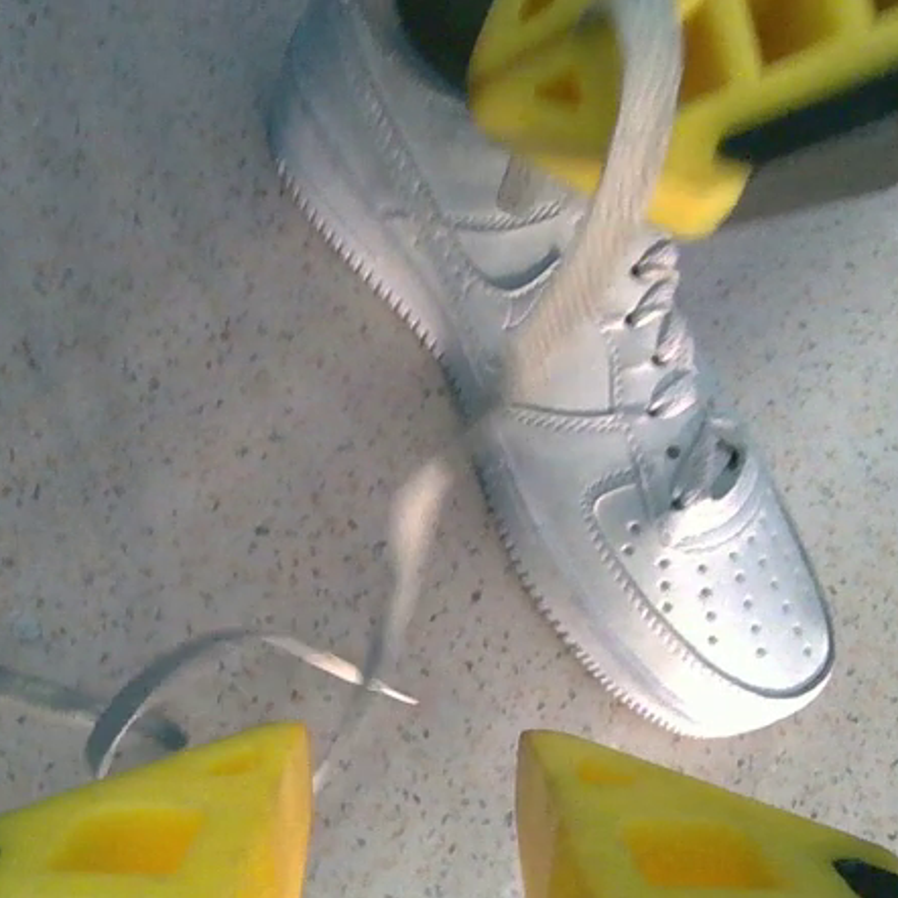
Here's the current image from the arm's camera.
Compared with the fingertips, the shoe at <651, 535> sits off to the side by 0.066 meters to the right.
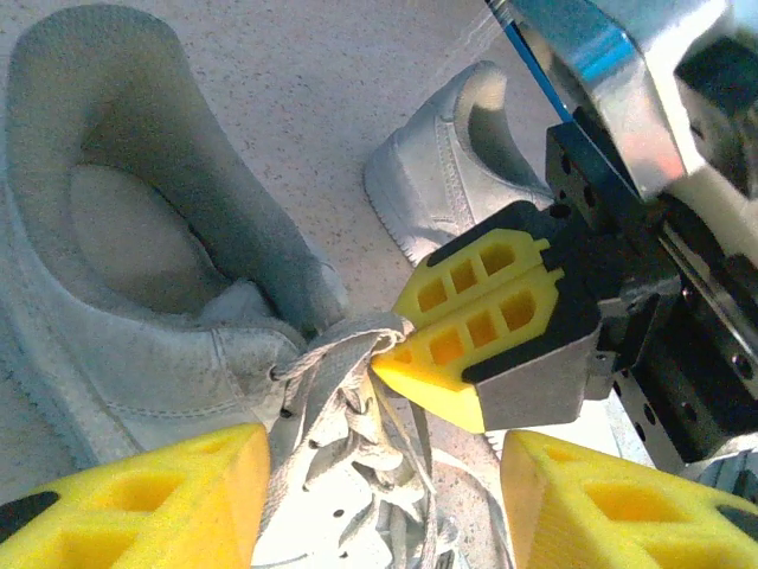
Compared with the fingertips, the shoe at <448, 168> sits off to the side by 0.038 meters to the right.
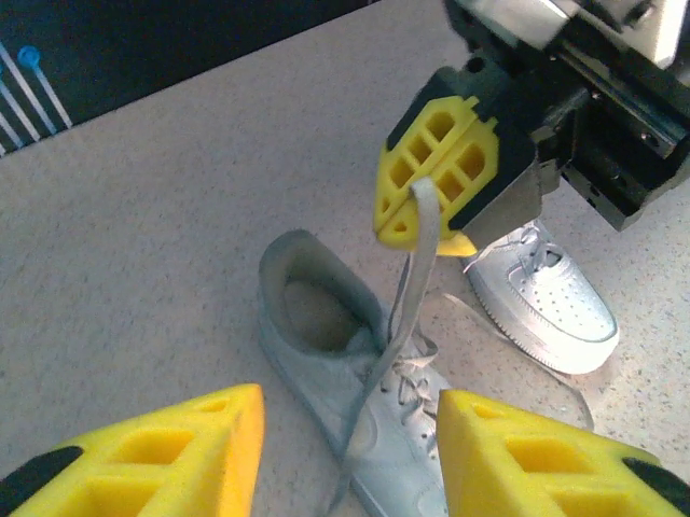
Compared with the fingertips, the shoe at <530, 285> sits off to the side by 0.147 meters to the right.
